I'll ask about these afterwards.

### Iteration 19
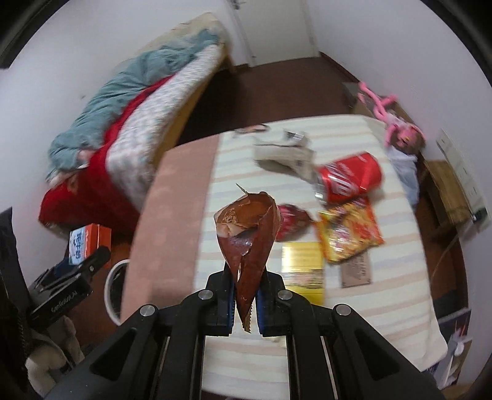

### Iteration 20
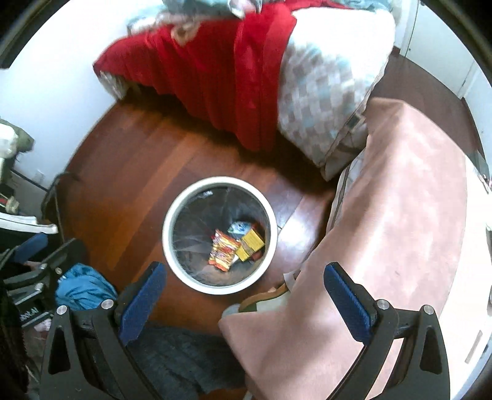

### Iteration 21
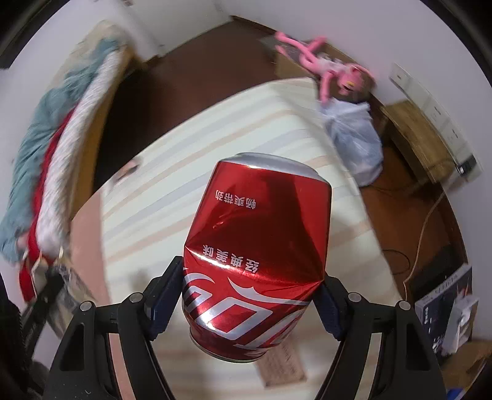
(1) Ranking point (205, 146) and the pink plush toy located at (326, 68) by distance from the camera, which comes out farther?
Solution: The pink plush toy located at (326, 68) sits farther back.
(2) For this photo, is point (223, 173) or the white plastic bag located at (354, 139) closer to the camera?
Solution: It's point (223, 173).
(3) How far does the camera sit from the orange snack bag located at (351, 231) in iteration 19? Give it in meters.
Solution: It's 0.24m away.
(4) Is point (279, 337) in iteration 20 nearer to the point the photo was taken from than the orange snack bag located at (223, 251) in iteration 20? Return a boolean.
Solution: True
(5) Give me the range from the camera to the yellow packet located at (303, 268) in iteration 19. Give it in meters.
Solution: Somewhere near 0.25m.
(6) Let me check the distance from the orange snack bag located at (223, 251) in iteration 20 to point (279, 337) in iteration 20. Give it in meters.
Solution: My estimate is 0.36m.
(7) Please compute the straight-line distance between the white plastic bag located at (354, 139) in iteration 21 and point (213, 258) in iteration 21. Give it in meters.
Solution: Roughly 0.64m in a straight line.
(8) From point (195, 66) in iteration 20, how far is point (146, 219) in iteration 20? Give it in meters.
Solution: ~0.63m
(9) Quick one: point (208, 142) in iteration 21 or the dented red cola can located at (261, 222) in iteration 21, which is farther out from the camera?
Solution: The farther one is point (208, 142) in iteration 21.
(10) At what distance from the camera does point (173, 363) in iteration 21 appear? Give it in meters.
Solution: Approximately 0.18m.
